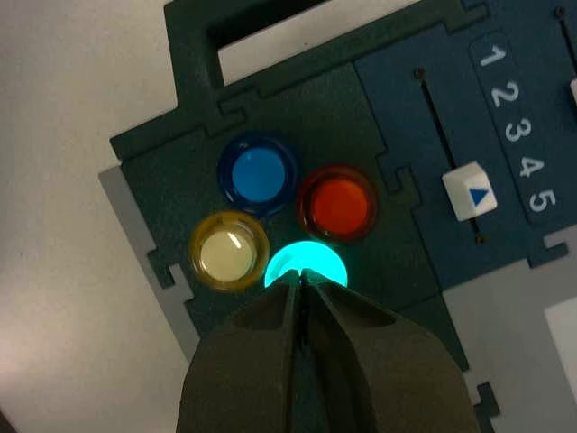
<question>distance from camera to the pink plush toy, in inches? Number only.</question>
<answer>Not visible</answer>
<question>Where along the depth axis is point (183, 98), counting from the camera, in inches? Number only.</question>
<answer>5.8</answer>
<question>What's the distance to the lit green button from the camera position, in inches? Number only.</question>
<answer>5.9</answer>
